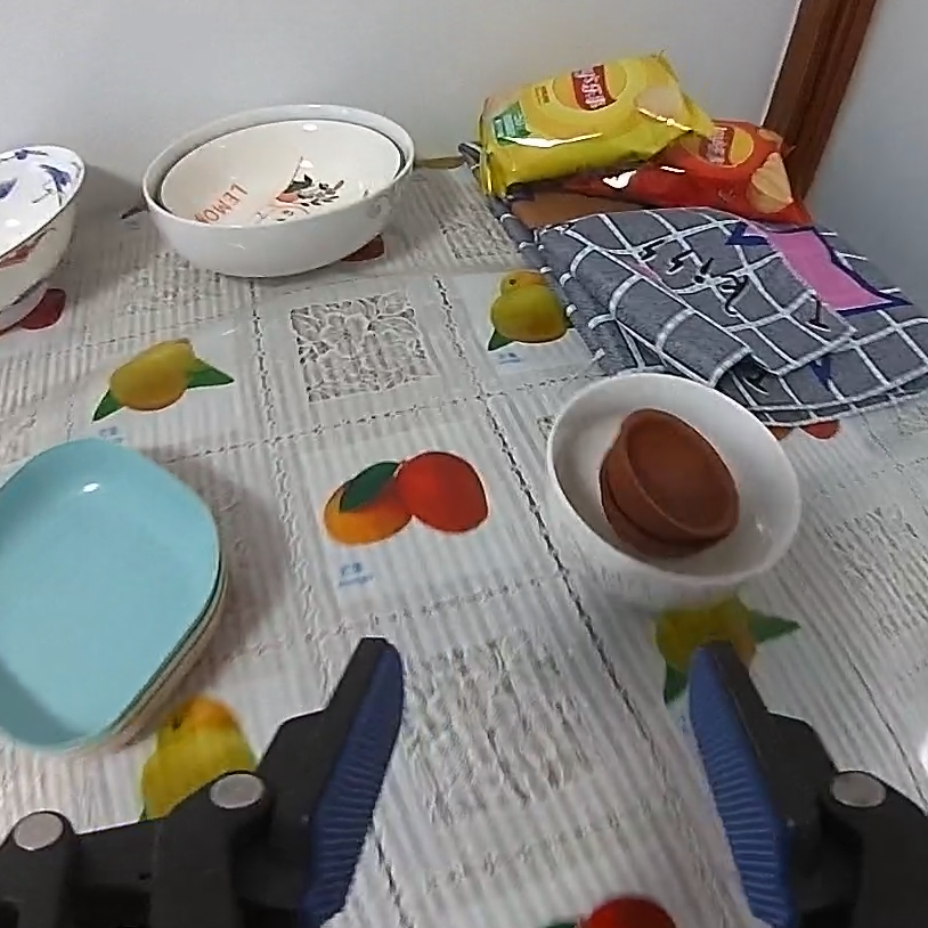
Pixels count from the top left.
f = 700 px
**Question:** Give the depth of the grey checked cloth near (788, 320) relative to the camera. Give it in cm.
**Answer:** Around 45.5 cm.

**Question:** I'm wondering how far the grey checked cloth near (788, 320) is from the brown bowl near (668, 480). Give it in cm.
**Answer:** Estimated: 20.4 cm.

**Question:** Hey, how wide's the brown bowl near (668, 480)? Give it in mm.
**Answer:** Around 70 mm, I'd say.

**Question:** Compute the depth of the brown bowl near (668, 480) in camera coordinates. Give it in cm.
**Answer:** I'd say 32.2 cm.

